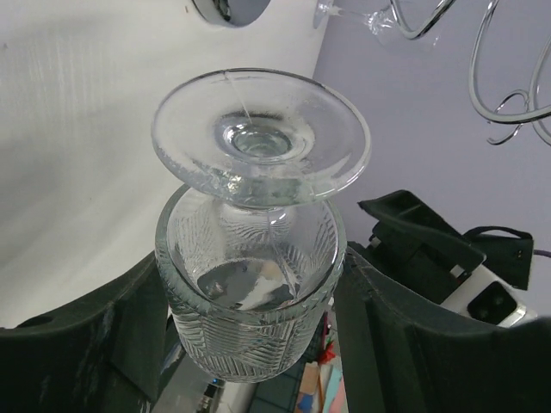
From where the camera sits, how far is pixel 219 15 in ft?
0.699

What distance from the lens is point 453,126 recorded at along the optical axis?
2.448 feet

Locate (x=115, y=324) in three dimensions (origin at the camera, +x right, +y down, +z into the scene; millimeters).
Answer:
(-40, 28, 82)

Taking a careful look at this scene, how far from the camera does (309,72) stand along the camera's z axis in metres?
0.699

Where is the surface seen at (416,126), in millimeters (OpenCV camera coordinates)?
(319, -195, 772)

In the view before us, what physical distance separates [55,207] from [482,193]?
0.863 meters

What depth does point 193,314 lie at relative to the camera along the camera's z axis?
10.8cm

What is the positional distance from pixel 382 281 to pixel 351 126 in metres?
0.046

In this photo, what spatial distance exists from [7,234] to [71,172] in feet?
0.121

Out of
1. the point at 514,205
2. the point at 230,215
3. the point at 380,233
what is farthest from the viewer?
the point at 514,205

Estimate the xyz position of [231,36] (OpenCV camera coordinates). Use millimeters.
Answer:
(-38, -141, 271)

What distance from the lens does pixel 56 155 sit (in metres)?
0.143

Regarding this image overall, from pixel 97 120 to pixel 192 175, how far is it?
107 mm

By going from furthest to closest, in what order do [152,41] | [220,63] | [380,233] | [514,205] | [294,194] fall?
[514,205] → [380,233] → [220,63] → [152,41] → [294,194]

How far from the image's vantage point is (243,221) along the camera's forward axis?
115 millimetres

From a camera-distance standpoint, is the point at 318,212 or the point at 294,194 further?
the point at 318,212

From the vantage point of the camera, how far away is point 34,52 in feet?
0.387

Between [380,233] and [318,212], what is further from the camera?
[380,233]

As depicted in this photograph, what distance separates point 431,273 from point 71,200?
12.45 inches

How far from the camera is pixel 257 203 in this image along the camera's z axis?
82 mm

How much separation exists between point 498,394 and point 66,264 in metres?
0.192

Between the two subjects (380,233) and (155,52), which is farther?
(380,233)

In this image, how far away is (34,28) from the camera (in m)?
0.115
